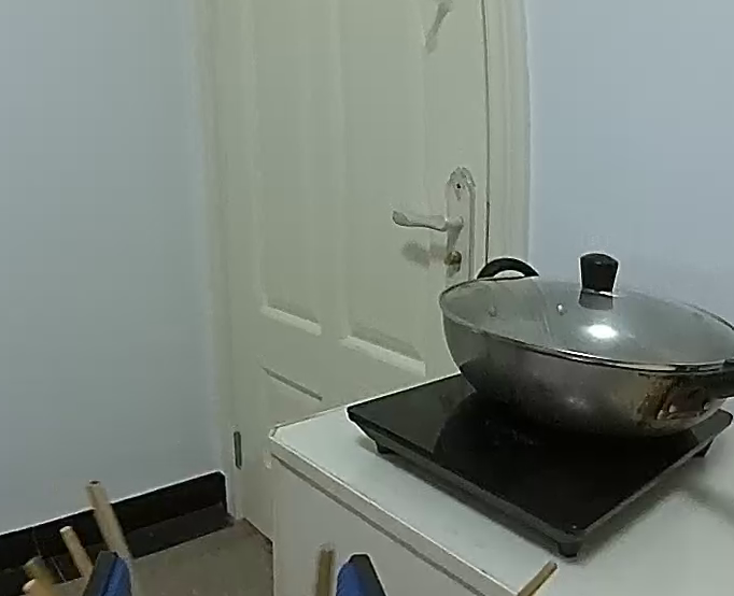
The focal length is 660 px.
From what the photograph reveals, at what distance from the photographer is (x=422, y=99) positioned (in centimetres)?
107.9

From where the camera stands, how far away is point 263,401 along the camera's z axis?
1.63m

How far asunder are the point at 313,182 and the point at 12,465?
1010mm

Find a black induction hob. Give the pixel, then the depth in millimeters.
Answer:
[535,459], 550 millimeters

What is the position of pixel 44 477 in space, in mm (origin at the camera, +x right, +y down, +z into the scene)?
(-818, 448, 1515)

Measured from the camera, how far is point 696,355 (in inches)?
21.89

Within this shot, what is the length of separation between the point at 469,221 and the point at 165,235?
2.893ft

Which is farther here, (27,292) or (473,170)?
(27,292)

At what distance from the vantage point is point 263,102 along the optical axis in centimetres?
142.7

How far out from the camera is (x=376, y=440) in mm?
618

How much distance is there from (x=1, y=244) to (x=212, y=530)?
3.222ft

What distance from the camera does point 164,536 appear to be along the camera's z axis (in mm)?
1701

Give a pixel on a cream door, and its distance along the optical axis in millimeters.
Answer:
(341, 137), 1255 millimeters

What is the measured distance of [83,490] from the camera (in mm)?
1588

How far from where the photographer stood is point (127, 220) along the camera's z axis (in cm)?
155.3

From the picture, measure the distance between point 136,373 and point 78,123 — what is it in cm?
65.8

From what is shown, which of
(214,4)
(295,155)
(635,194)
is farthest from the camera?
(214,4)

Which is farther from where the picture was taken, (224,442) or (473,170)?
(224,442)

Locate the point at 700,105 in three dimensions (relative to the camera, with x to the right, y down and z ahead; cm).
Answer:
(41.6, -24.6, 72.5)
